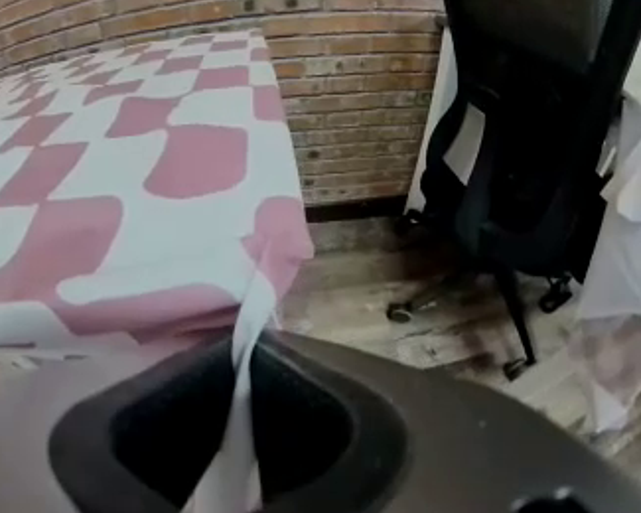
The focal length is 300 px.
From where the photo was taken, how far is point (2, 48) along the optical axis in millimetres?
417

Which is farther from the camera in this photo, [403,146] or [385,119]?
[403,146]

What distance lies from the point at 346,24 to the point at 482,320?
1001 mm

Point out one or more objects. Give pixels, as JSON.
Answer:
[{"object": "tablecloth", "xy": [99, 194]}]

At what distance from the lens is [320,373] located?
8.4cm

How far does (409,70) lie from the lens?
0.812 metres

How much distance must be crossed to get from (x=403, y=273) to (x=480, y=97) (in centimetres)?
68.3

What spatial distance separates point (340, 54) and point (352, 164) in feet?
1.301

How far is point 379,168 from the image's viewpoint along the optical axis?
108.8cm

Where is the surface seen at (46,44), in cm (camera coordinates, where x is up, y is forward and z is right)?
(57.7, 46.9, -75.4)

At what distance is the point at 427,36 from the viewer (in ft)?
2.430

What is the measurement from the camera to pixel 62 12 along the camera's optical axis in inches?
16.72

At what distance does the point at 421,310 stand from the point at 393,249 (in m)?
0.260

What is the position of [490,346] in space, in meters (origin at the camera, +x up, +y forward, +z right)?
(-0.295, 0.955, 0.542)

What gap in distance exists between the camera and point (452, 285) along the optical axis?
108.4 cm

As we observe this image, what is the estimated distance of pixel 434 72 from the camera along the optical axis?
0.832 meters

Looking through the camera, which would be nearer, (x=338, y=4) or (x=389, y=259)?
(x=338, y=4)

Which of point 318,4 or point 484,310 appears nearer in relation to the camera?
point 318,4
